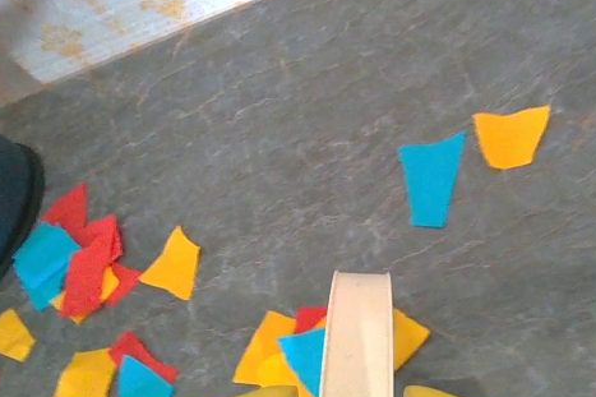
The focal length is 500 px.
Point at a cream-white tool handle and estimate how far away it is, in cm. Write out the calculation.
Pixel: (356, 367)
Edges: (323, 355), (391, 360)
Apparent size = √((391 - 323)² + (360 - 355)²) = 68 px
Physical size ≈ 2.2 cm
Depth = focal length × physical size / apparent size = 500 × 2.2 / 68 = 16.2 cm
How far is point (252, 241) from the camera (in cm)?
37.1
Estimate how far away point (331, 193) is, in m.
0.365
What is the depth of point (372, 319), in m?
0.164
